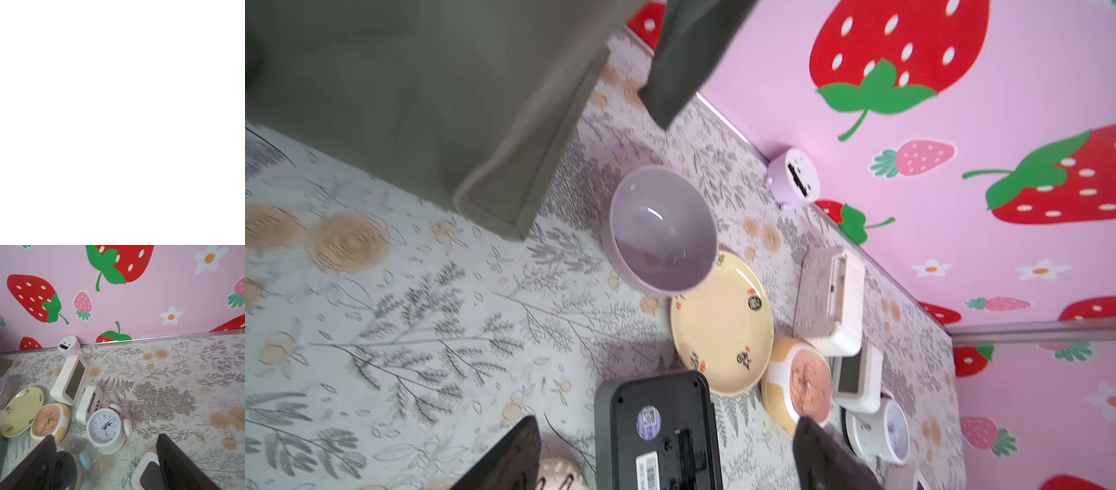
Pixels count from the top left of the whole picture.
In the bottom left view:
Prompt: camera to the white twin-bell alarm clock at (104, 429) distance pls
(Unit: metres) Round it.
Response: about 0.29 metres

